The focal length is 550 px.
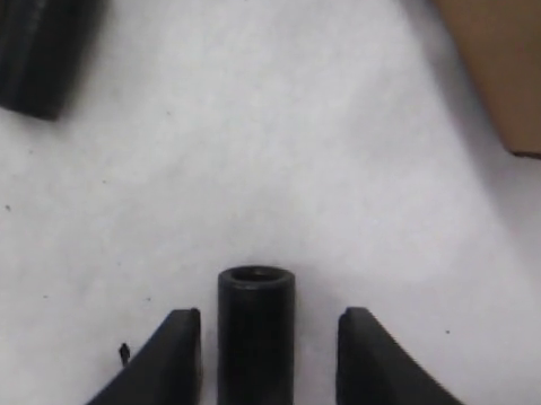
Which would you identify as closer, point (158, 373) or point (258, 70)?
point (158, 373)

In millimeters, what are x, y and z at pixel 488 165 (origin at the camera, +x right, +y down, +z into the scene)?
(55, -10, 142)

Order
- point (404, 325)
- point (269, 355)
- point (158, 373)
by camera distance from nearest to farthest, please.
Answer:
point (158, 373)
point (269, 355)
point (404, 325)

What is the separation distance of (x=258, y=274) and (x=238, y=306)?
13mm

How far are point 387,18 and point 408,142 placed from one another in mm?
31

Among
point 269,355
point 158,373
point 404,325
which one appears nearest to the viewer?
point 158,373

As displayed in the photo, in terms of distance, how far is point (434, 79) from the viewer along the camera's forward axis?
13.8cm

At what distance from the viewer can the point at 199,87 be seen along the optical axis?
134 millimetres

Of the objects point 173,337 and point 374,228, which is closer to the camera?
point 173,337

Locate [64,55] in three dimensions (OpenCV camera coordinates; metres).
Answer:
(-0.044, -0.032, 0.119)

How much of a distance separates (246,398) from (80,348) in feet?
0.150

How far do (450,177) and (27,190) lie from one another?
10.5cm

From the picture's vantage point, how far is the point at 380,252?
14.4 cm

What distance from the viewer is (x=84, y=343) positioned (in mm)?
143

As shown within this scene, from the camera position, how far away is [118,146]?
135 millimetres

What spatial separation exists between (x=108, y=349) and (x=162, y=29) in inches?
3.18

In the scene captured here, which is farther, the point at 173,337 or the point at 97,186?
the point at 97,186

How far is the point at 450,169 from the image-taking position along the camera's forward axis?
14.2cm

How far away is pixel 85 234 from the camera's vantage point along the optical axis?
0.138 metres

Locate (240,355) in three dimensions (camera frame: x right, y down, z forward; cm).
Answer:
(-0.7, 3.5, 12.7)

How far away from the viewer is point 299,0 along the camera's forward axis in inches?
5.21

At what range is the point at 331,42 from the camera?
13.4 cm
